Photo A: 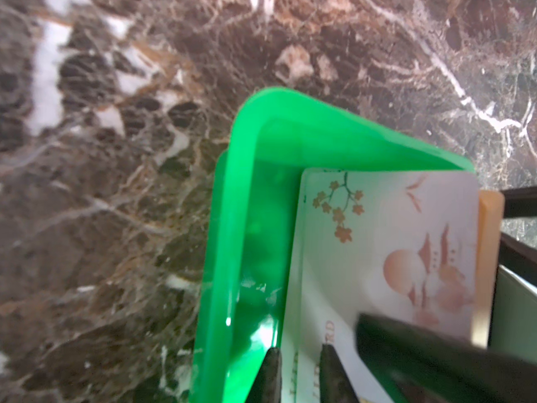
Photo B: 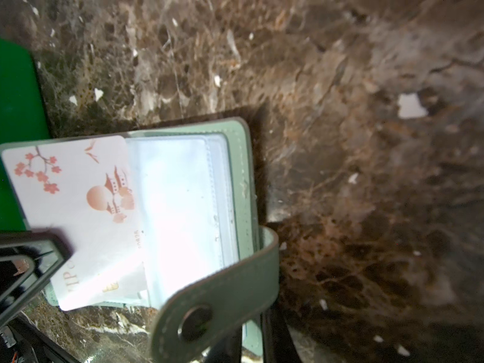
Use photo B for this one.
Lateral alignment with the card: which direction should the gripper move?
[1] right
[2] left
[2] left
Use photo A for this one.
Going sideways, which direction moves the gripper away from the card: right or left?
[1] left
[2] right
[1] left
